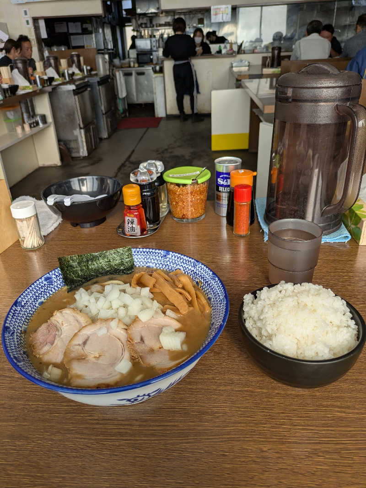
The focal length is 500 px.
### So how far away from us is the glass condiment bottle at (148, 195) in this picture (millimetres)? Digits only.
782

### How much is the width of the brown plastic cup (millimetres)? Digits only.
82

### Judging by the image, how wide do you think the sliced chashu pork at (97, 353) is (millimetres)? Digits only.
67

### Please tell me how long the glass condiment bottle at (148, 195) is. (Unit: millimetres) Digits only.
94

